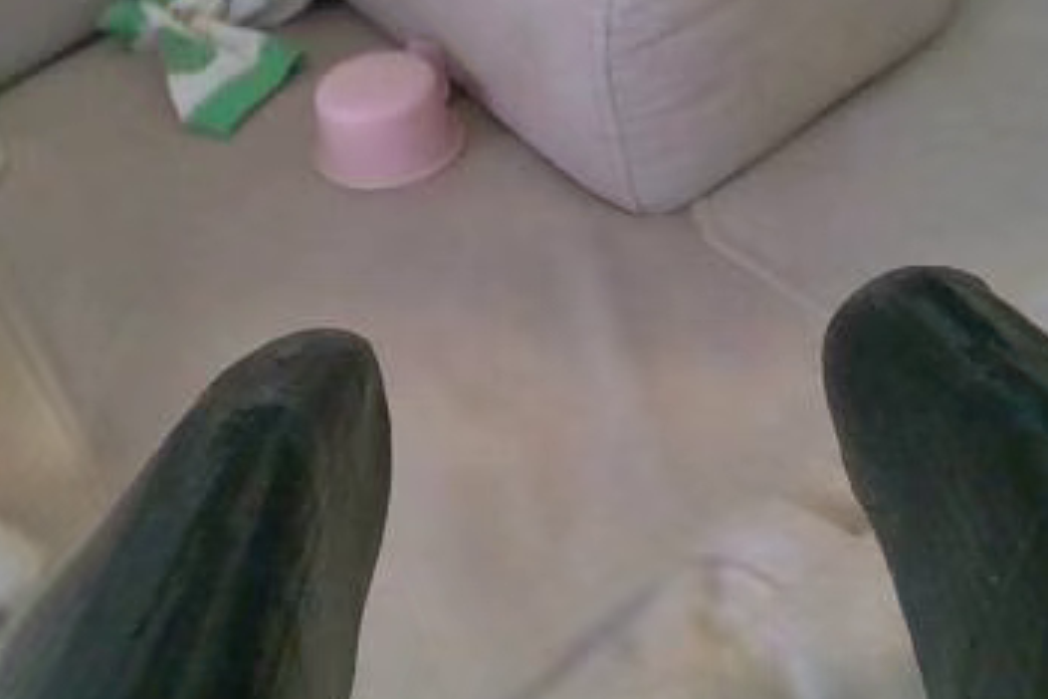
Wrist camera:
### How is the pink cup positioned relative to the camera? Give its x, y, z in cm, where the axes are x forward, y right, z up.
61.2, -5.2, 5.4

